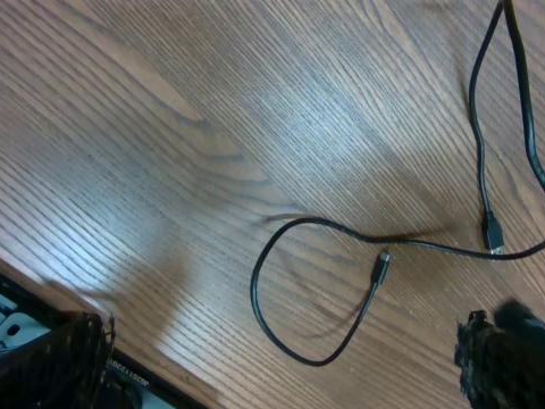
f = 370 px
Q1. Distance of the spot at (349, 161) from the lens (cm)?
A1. around 31.1 cm

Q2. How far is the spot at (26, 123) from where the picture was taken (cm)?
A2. around 27.8 cm

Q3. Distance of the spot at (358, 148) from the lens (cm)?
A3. around 30.8 cm

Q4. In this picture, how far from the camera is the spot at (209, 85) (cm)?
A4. around 28.4 cm

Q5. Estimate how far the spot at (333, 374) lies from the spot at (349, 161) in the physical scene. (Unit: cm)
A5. around 21.6 cm

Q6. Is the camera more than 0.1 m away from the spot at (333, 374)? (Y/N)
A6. Y

